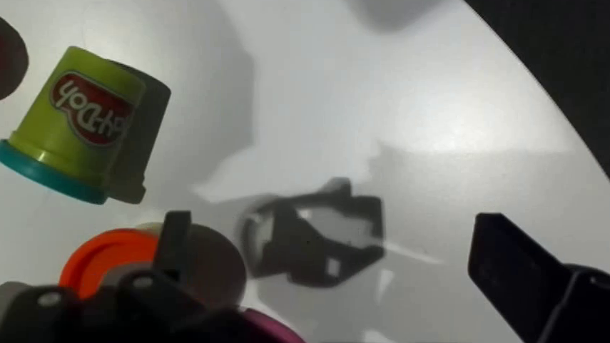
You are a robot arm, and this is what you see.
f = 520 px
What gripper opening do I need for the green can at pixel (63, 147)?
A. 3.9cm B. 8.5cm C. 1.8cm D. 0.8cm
A

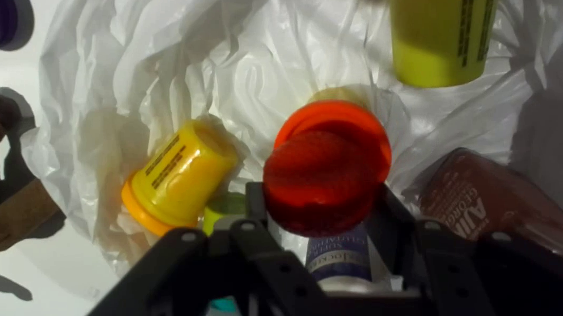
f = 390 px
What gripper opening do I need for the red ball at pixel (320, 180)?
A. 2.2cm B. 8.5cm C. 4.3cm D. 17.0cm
C

